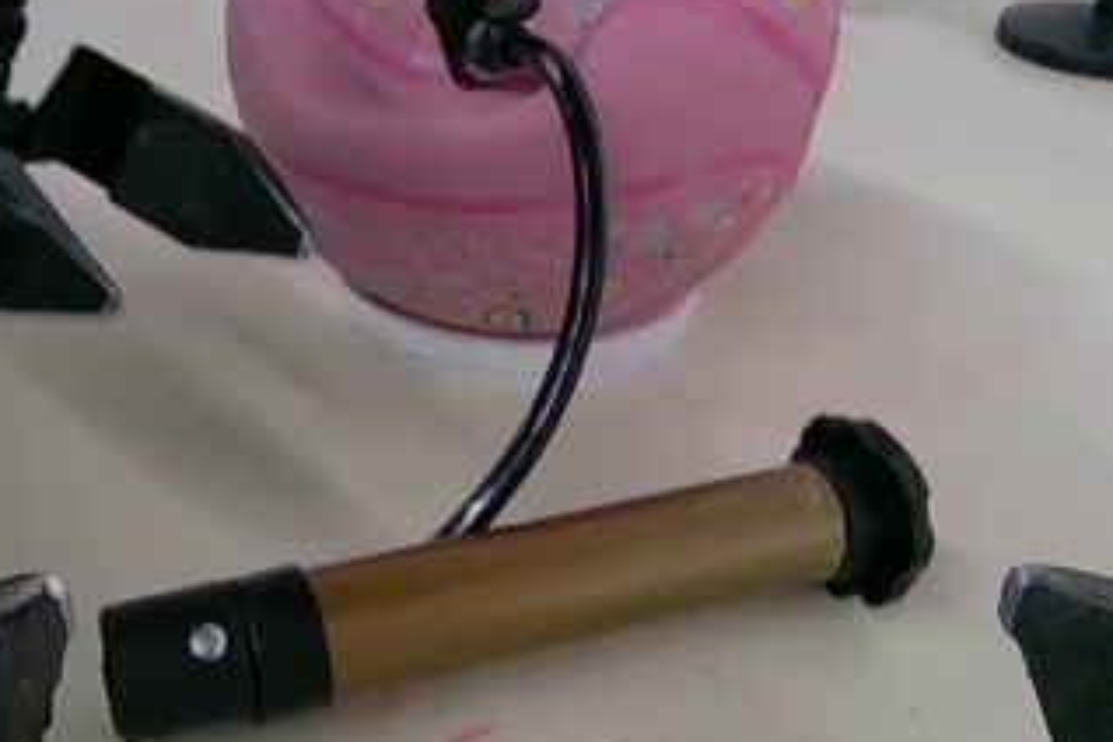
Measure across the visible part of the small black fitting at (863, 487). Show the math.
Physical size ≈ 4.2 cm
Endpoints: (844, 417), (895, 600)
Size in pixels = sqrt((895 - 844)^2 + (600 - 417)^2) = 190 px
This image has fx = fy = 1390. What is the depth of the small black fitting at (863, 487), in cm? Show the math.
Distance = focal length * physical size / size in pixels = 1390 * 4.2 / 190 = 30.7 cm
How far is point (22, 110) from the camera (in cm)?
31.9
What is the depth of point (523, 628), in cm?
28.1
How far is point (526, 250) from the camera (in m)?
0.343
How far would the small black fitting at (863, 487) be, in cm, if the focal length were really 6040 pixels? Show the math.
Distance = focal length * physical size / size in pixels = 6040 * 4.2 / 190 = 133.5 cm
